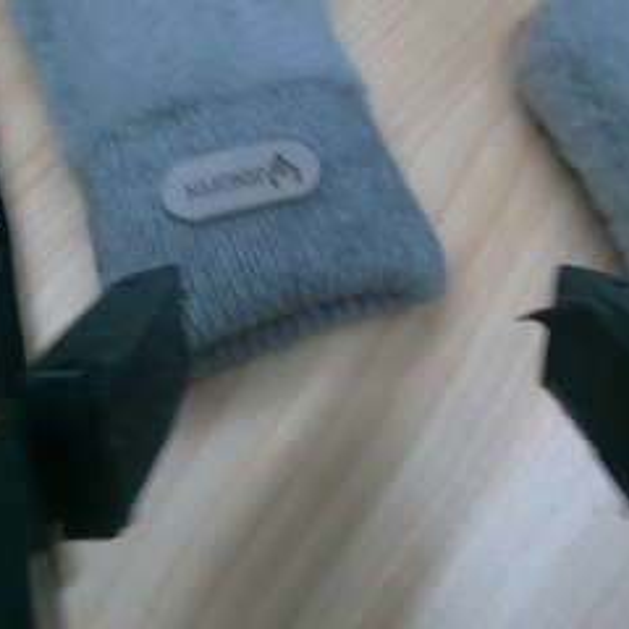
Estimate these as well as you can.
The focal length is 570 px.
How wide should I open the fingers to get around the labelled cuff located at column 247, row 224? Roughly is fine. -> Roughly 8 cm
